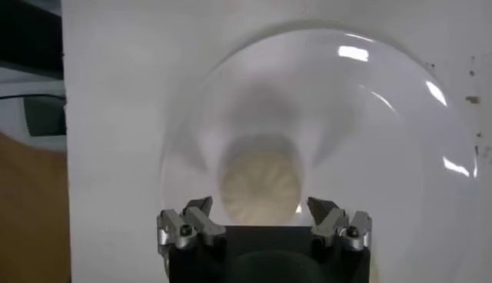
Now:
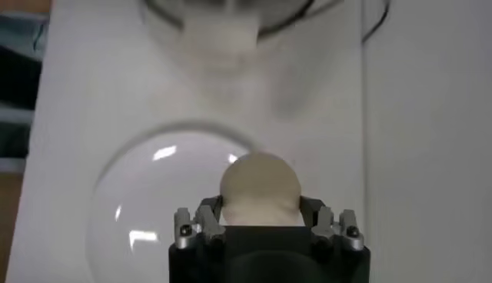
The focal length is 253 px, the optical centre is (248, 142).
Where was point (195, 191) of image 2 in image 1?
[319, 132]
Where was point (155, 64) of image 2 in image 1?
out of view
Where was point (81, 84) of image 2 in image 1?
out of view
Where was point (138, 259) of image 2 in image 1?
hidden
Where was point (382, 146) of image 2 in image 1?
out of view
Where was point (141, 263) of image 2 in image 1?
hidden
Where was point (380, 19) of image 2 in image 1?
out of view
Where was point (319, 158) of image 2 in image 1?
out of view
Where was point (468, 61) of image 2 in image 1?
out of view
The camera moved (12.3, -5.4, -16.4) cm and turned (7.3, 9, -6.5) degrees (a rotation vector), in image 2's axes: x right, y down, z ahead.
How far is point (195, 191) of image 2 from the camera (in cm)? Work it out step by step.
Match in image 1: (319, 132)
Lens distortion: small
With the camera's turn undone = (319, 132) rotated by (-7.3, -9, 6.5) degrees = (277, 170)
Parallax in x = 277 - 195 = 82 px
Pixels from centre = 277 - 248 = 29 px
Depth = (focal length * move right - pixels from centre * move ahead) / parallax = (253 * 12.3 - 29 * (-16.4)) / 82 = (3111.9 - (-475.6)) / 82 = 3587.5 / 82 = 43.8 cm
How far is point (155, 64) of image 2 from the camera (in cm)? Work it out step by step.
Match in image 1: out of view, so can't triangulate
Depth by eye: about 45.1 cm
